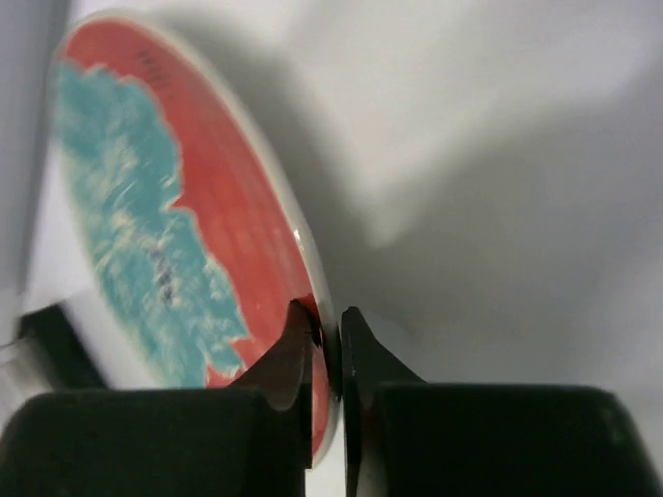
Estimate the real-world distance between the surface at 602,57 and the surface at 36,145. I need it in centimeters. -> 41.8
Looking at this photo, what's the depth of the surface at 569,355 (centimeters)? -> 11.1
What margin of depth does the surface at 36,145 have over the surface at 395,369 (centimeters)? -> 26.3
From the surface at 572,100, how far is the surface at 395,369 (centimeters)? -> 7.0
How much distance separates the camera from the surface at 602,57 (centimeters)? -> 8.2
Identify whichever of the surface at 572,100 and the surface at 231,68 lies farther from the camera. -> surface at 231,68
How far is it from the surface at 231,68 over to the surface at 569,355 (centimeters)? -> 15.0
